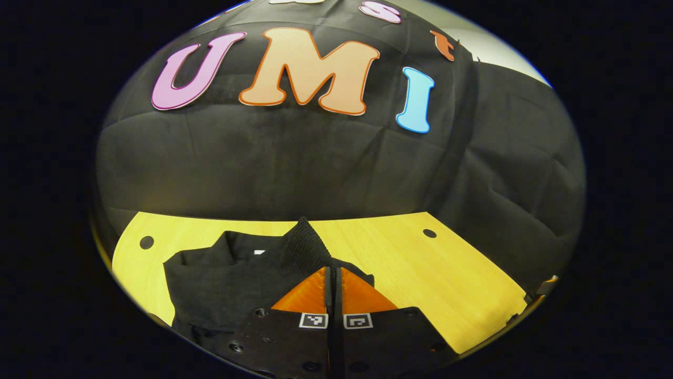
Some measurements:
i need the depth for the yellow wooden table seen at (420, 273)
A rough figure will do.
0.31 m.
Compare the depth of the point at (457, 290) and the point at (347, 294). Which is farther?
The point at (457, 290).
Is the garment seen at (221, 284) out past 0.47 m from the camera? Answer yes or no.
No.
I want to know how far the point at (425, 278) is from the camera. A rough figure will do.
0.29 m.
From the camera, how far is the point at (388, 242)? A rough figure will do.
0.42 m.
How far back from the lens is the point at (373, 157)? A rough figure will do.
0.48 m.
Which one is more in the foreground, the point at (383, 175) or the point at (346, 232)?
The point at (346, 232).
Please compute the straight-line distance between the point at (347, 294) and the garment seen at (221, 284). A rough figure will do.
0.25 m.
